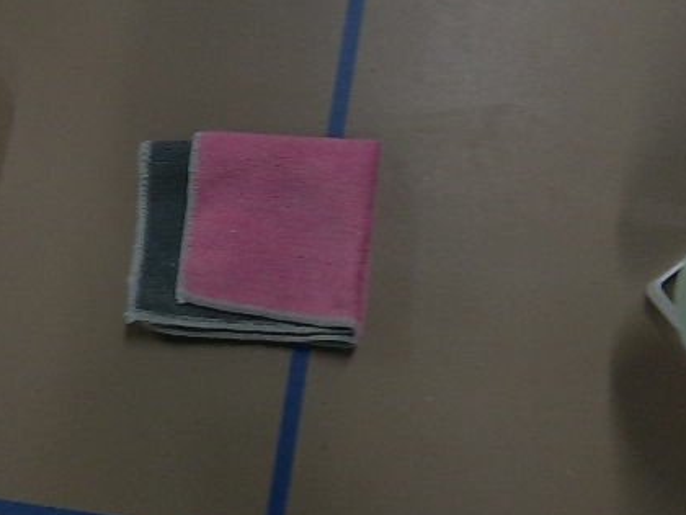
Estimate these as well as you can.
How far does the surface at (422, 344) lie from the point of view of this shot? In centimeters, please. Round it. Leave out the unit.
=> 42
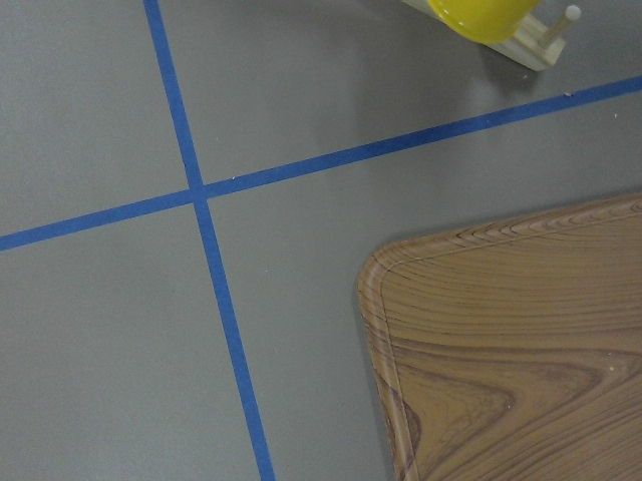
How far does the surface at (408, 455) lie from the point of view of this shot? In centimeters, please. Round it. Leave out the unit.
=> 31
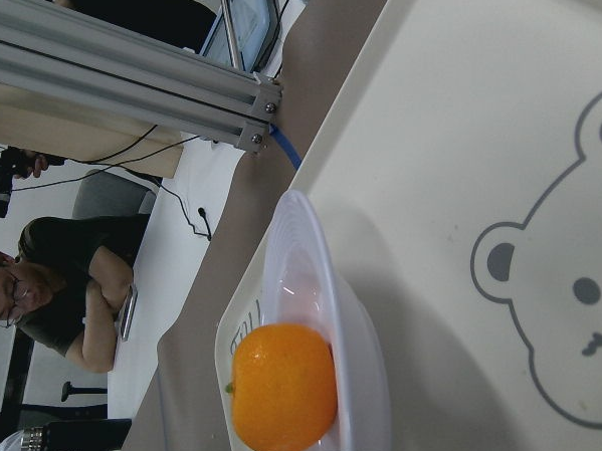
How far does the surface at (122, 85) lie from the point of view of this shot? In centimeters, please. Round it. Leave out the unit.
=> 37
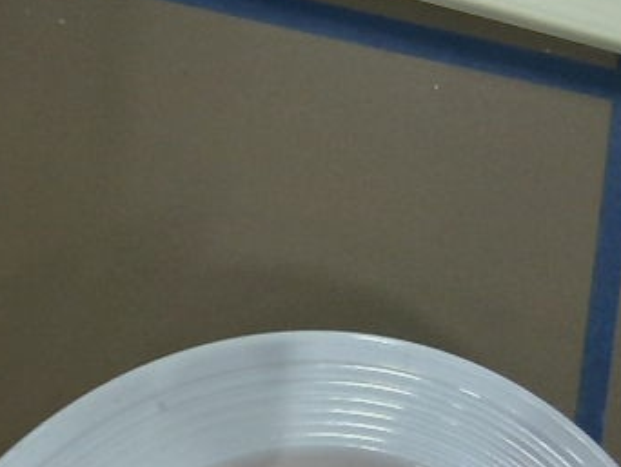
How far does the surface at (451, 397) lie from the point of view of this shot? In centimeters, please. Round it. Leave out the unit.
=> 22
